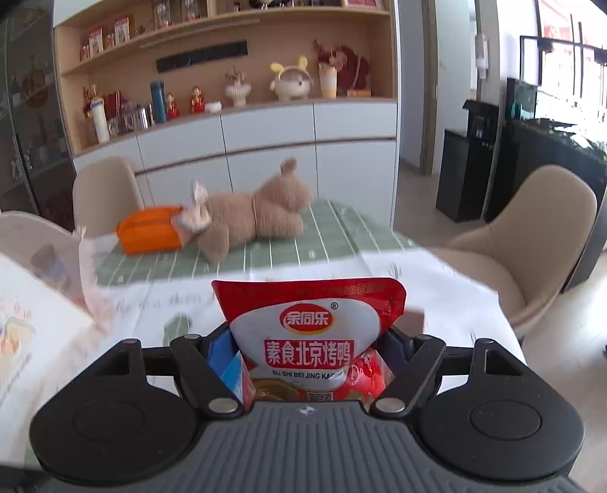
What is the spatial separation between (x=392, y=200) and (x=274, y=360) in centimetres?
148.3

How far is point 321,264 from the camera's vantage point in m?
0.476

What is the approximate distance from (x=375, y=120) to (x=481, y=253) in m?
0.781

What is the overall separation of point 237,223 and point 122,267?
275 mm

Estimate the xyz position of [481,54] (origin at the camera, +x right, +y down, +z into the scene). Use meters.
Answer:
(1.326, -1.524, 1.410)

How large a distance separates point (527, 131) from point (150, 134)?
2.310 meters

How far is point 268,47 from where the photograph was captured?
116.1cm

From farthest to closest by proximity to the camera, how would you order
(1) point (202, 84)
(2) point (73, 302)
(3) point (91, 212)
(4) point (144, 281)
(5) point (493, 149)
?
1. (5) point (493, 149)
2. (1) point (202, 84)
3. (3) point (91, 212)
4. (4) point (144, 281)
5. (2) point (73, 302)

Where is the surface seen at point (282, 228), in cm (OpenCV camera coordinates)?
(-4.4, -5.0, 52.3)

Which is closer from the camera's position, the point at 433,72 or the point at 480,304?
the point at 480,304

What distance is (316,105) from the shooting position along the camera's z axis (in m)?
1.146

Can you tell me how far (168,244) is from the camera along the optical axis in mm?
527

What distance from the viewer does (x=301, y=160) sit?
1.280 meters

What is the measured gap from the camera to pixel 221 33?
1073mm

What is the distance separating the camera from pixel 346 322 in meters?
0.111

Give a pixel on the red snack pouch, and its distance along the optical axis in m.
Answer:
(309,341), 0.109 m

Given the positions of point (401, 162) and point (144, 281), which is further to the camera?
point (401, 162)

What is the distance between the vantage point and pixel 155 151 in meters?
1.116
